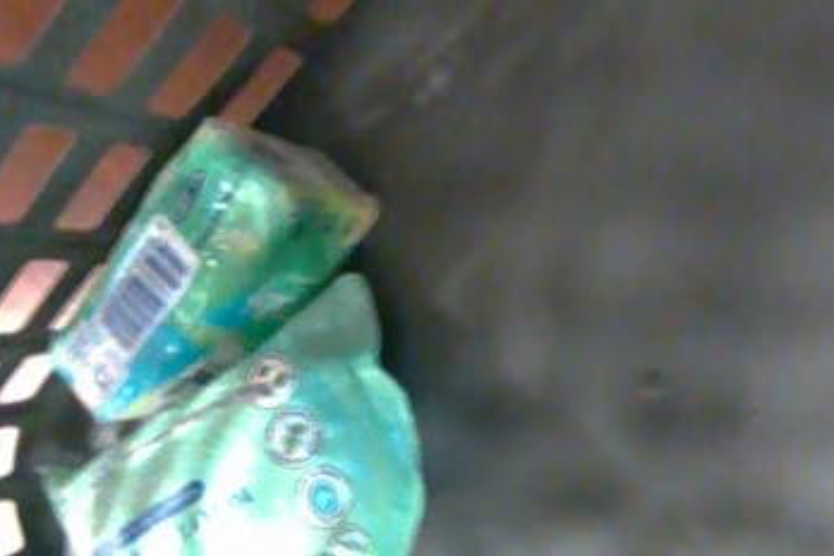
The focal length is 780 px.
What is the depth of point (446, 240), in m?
0.20
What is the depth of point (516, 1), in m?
0.19
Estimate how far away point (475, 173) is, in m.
0.20
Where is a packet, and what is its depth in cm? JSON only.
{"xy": [245, 228], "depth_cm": 17.3}
